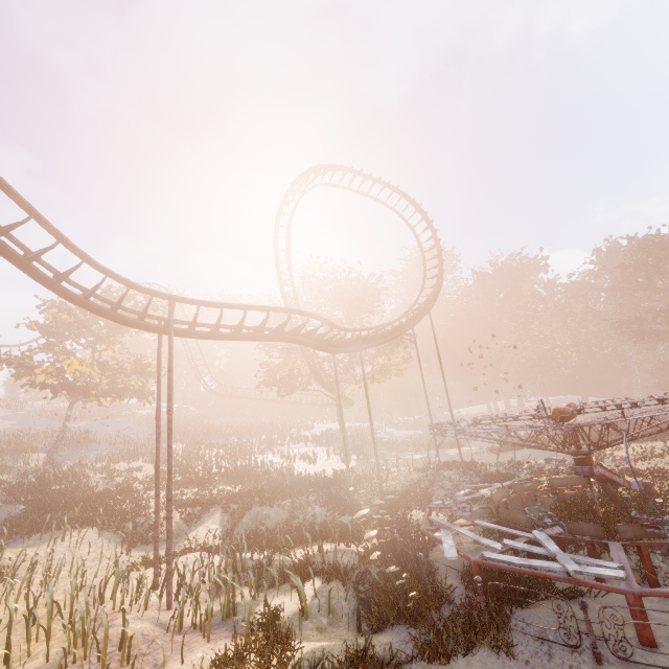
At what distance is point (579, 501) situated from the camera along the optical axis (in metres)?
13.7

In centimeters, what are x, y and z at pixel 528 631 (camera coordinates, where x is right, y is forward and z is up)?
(402, 693, -616)

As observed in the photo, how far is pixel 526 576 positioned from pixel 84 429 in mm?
45990

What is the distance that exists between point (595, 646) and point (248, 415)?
73.6 meters

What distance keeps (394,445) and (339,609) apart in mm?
30533

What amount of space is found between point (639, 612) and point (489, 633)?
2.74 meters

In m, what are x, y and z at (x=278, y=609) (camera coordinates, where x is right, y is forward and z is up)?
(-1.48, 8.86, -7.30)

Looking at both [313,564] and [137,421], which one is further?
[137,421]

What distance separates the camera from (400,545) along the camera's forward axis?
10672 mm

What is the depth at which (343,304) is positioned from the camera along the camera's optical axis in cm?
3272

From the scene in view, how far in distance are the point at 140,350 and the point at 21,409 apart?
57.8ft

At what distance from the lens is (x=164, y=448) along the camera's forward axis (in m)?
36.0

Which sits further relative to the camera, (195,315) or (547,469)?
(547,469)

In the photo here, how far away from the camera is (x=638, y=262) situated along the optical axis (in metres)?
51.8

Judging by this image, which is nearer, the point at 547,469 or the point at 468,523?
the point at 468,523

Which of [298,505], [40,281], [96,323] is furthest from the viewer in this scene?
[96,323]

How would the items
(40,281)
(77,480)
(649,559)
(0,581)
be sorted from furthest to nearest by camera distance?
(77,480), (0,581), (40,281), (649,559)

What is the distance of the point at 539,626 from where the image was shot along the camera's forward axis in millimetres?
6535

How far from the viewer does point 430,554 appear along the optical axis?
37.9ft

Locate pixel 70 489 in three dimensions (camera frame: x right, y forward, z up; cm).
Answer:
(-1757, 2227, -1033)

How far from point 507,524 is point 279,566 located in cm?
782

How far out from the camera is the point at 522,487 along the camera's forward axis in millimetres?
14469

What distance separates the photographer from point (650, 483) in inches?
542
